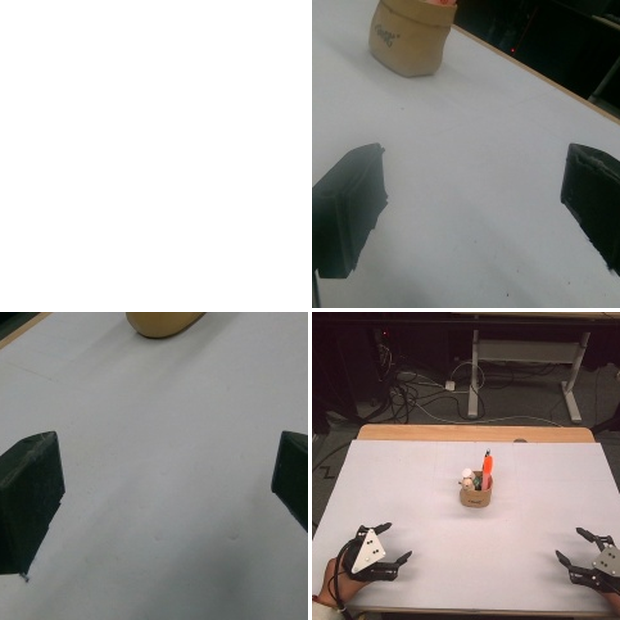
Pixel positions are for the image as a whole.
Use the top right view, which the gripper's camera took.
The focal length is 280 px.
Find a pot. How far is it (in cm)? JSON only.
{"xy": [409, 36], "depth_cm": 26.9}
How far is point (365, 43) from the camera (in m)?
0.333
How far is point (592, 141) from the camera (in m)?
0.318
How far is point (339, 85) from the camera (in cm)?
24.3
